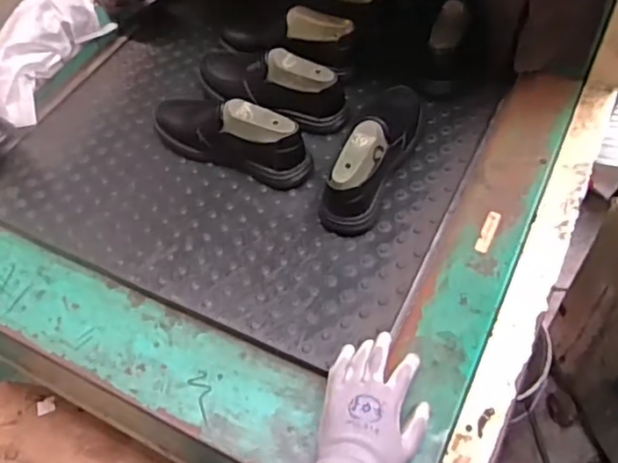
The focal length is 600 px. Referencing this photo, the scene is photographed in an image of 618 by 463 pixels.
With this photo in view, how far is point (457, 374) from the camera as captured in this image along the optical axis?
27.48 inches

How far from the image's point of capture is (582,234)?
1.86 metres

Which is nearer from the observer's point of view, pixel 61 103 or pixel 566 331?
pixel 61 103

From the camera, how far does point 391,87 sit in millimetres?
1009

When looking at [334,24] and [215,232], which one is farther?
[334,24]

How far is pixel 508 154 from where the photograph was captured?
0.91 meters

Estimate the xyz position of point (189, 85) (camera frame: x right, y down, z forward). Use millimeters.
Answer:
(-213, -259, 1057)

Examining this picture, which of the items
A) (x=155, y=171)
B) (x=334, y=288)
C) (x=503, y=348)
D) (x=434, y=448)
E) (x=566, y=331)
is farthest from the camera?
(x=566, y=331)

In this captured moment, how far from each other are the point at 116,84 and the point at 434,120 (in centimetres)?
57.2

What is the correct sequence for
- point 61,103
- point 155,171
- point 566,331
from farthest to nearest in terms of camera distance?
point 566,331
point 61,103
point 155,171

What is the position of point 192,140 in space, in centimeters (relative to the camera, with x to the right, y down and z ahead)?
(-17.8, -14.0, 91.5)

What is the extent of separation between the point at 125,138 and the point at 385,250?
478 mm

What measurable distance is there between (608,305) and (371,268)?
2.492ft

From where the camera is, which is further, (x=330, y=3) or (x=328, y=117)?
(x=330, y=3)

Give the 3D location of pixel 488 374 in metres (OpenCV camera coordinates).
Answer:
(0.208, 0.166, 0.703)

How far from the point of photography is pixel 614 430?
138.4 cm

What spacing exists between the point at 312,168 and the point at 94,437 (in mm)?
684

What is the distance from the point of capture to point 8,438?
3.773ft

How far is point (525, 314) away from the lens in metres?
0.74

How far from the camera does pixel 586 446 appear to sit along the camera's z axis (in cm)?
162.6

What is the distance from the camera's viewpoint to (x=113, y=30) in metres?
1.15

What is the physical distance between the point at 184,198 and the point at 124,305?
20.4 cm

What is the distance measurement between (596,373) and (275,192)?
38.55 inches
